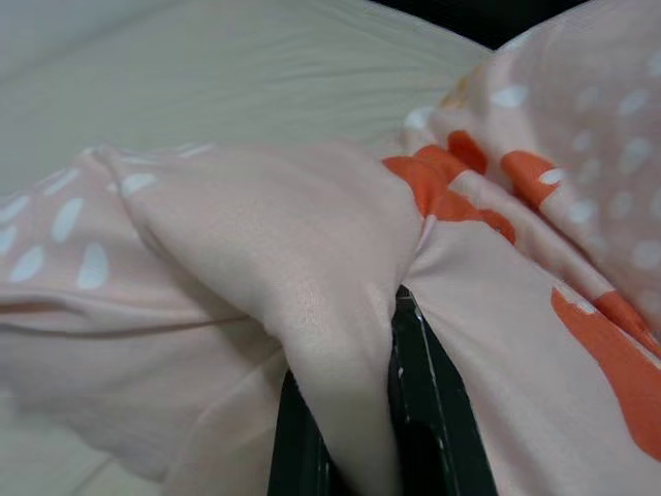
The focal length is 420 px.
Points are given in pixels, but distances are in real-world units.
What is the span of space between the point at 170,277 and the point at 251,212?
0.03m

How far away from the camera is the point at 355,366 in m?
0.07

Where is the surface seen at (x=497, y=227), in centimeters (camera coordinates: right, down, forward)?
(7.0, -0.9, 18.0)

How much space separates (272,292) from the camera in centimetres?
7.2

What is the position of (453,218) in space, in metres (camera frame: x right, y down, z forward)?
(0.040, -0.010, 0.140)

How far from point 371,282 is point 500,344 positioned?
0.05m

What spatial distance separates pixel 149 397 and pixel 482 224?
0.386 feet

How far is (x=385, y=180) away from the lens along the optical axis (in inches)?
4.88

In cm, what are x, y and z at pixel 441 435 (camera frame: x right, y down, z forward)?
(1.6, 2.8, 6.3)

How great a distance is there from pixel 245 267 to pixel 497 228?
0.447 feet

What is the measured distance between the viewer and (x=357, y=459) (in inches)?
2.62

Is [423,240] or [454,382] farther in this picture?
[423,240]

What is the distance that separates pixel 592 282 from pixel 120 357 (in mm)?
167

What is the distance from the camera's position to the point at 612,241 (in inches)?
6.39

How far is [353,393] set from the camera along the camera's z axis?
0.220 ft

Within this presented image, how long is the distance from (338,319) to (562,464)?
2.30 inches

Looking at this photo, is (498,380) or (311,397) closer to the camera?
(311,397)

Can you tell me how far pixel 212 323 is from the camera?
0.10 metres

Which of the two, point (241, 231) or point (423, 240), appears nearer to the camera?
point (241, 231)

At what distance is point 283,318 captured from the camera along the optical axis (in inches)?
2.72

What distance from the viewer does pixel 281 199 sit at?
9.3cm
